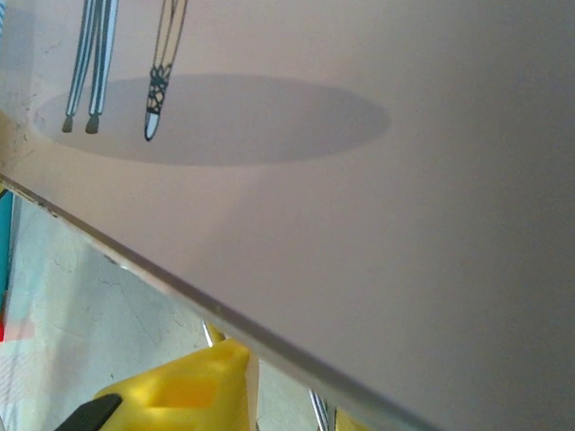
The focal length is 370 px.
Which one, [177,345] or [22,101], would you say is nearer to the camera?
[22,101]

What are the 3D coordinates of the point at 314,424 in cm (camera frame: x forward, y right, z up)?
(13.1, 1.0, -7.4)

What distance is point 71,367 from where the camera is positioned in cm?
29.0

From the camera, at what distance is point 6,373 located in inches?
16.60

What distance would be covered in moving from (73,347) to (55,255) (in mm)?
93

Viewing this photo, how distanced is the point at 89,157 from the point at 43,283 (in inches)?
14.15

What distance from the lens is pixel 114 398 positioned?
6.3cm

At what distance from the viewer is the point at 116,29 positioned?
0.062 metres

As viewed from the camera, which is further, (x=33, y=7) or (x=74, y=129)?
(x=33, y=7)

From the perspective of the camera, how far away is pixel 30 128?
3.77 inches

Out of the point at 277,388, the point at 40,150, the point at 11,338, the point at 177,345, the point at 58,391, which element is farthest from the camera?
the point at 11,338

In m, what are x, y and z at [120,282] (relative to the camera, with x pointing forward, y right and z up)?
(0.243, -0.109, -0.044)

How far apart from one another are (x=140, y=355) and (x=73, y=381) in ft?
0.373

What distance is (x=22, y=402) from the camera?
37.0cm

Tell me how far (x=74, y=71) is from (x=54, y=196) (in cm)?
2.6

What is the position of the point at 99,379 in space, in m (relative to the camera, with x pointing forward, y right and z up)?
(0.253, -0.129, -0.113)

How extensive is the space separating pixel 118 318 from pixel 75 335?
0.080 meters

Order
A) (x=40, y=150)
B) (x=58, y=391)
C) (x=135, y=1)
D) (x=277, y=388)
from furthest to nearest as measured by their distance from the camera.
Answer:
1. (x=58, y=391)
2. (x=277, y=388)
3. (x=40, y=150)
4. (x=135, y=1)

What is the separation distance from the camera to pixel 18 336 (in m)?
0.399

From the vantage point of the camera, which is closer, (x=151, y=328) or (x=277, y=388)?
(x=277, y=388)

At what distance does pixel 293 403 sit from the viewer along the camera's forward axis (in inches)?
5.46

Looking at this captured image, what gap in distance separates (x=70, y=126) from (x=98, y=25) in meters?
0.020

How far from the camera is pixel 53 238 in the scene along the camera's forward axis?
1.131 ft
